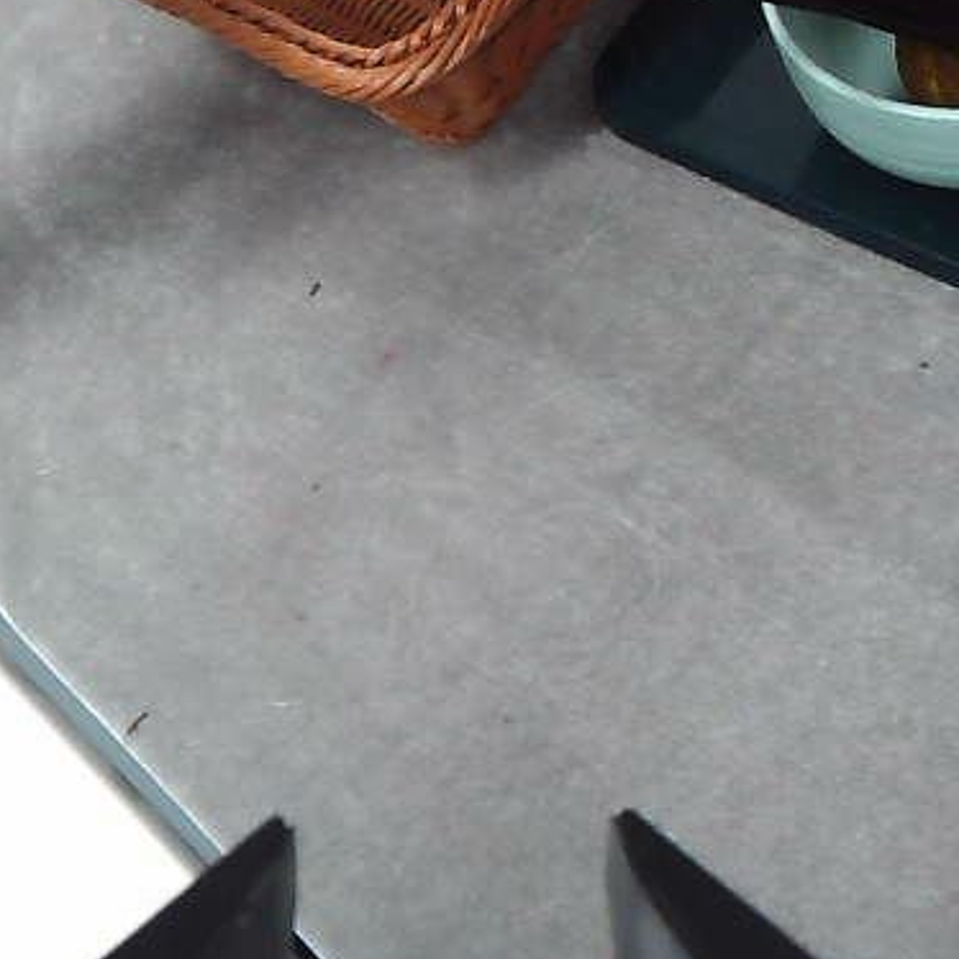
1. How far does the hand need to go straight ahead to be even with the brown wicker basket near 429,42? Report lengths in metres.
Roughly 0.267 m ahead of the tips.
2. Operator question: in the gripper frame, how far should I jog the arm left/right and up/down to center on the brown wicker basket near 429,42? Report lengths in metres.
Go 0.005 m to the left and 0.095 m up.
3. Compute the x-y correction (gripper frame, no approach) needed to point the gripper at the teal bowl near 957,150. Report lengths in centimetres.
In the gripper's own frame, pointing the fingers straight at the teal bowl near 957,150 calls for a shift of 12.4 cm to the right and 6.7 cm up.
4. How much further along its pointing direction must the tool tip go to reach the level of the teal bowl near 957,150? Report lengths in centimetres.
19.8 cm.
